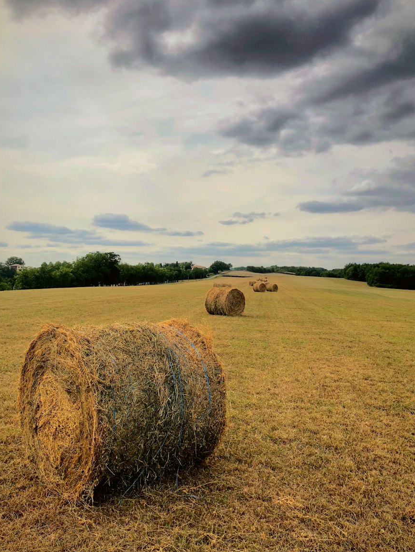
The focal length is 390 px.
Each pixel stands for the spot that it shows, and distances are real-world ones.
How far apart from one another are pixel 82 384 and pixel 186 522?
2034 mm

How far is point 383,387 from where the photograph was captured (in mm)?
9838

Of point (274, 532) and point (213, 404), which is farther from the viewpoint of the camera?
point (213, 404)

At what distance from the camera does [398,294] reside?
62.0 metres

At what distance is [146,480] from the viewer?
5.19 m

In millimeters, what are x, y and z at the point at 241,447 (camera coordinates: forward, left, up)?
(6281, -546, -2773)

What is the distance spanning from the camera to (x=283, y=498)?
4860 millimetres

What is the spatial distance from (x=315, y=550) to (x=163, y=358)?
280cm

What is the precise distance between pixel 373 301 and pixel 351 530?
42.8 metres

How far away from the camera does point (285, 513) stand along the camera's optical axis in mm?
4571

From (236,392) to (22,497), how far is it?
16.6ft

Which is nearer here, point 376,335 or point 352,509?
point 352,509

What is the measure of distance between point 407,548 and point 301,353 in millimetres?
9439

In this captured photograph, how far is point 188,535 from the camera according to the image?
4175 millimetres

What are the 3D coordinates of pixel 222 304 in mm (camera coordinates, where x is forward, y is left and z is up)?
(22999, -871, -1726)

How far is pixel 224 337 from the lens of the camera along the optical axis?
1578 centimetres

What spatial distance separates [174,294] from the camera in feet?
145

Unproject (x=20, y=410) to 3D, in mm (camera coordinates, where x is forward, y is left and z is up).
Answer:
(5979, 2853, -2064)

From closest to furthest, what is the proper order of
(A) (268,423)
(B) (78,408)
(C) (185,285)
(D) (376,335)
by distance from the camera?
1. (B) (78,408)
2. (A) (268,423)
3. (D) (376,335)
4. (C) (185,285)

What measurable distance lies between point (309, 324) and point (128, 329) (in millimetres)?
16809

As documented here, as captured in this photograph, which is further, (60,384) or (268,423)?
(268,423)

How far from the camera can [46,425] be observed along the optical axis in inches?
223

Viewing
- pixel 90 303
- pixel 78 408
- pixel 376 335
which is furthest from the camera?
pixel 90 303
